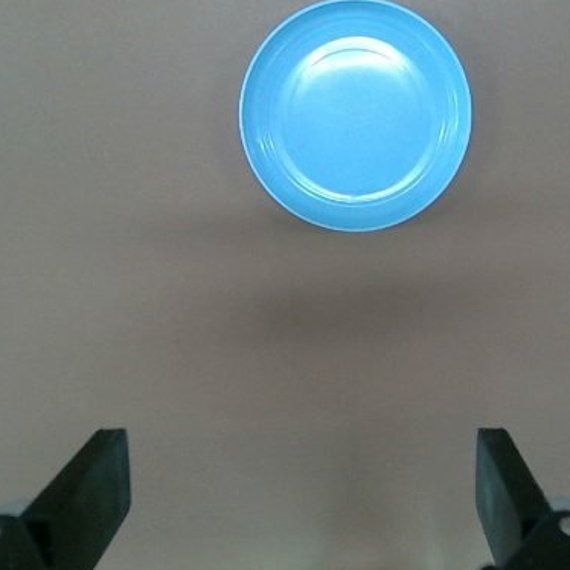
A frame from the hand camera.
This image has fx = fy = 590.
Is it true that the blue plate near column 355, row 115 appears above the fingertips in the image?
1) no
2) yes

2

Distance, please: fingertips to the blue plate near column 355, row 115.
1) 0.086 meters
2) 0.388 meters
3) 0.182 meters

2

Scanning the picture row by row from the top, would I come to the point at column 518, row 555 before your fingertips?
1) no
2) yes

1

